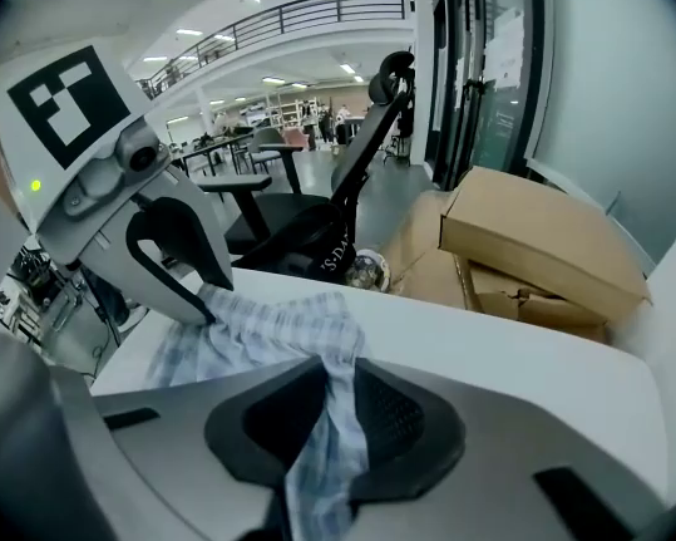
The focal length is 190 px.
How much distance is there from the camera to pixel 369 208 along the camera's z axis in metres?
1.863

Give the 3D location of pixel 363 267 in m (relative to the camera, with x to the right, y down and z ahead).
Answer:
(0.059, -0.006, 0.440)

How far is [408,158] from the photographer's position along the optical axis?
2.931 metres

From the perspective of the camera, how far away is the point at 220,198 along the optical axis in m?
2.394

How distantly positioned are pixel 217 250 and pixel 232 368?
0.307 feet

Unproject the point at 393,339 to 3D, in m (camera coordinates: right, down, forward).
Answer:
(0.041, 0.051, 0.133)

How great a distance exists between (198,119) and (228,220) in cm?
384.1

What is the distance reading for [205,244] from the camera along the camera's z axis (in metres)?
0.135

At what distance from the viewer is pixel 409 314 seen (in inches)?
5.84

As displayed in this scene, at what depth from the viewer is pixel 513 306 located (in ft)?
0.500

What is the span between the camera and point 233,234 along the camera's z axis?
2.445ft

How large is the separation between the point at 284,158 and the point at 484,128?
57.46 inches

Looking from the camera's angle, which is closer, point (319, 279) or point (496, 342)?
point (496, 342)

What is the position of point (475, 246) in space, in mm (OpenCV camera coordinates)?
(151, -26, 180)

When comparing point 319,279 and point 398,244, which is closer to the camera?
point 319,279

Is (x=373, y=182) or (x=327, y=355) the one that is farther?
(x=373, y=182)

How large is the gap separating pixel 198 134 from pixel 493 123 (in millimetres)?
5564

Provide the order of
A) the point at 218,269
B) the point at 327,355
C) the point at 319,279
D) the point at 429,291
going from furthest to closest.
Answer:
the point at 319,279 > the point at 429,291 > the point at 218,269 > the point at 327,355

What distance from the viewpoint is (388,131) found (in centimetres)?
44.3

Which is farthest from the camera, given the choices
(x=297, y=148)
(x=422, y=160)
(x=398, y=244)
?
(x=422, y=160)

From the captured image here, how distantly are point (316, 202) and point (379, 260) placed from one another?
23.68 inches

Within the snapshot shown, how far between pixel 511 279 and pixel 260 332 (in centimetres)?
25.3

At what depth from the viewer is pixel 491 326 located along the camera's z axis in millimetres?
130
